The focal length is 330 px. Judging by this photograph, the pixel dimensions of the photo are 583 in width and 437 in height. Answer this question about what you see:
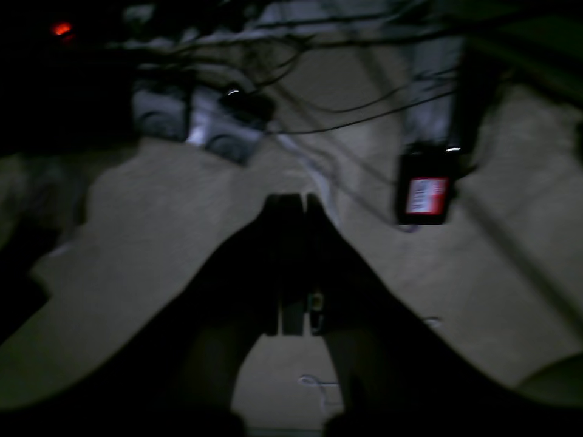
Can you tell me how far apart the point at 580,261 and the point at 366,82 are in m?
0.648

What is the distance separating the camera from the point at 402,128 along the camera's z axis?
0.578m

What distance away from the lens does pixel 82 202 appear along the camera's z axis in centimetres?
71.1

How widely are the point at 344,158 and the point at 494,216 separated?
34.8cm

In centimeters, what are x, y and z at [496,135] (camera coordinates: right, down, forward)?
(37.1, -15.0, 59.9)

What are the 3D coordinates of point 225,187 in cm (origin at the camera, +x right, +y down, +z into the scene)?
(-13.6, -6.4, 67.9)

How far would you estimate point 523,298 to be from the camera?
823mm

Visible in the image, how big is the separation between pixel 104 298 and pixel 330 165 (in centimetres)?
68.9

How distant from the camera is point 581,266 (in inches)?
29.48

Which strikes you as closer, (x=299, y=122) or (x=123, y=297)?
(x=299, y=122)

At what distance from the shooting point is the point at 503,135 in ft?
1.951

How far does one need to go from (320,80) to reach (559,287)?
75.7 centimetres

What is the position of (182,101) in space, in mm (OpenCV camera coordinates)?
(-185, -200, 561)

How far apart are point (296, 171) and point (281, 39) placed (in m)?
0.233

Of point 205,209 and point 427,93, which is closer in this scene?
point 427,93

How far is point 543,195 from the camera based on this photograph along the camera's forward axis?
65.7 cm

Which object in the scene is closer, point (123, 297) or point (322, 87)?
point (322, 87)

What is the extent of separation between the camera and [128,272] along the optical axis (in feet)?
2.687

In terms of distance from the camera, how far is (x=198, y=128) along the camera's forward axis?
0.591 m

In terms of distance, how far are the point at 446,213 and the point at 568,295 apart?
486 mm

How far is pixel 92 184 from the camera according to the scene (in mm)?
689
